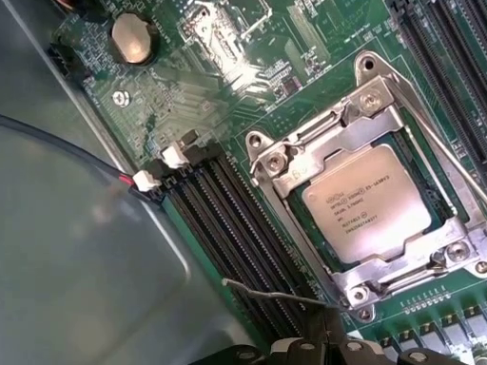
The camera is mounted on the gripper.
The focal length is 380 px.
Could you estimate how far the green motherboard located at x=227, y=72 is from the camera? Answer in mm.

160

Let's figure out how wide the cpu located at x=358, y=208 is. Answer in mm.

43

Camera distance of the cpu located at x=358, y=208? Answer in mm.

154

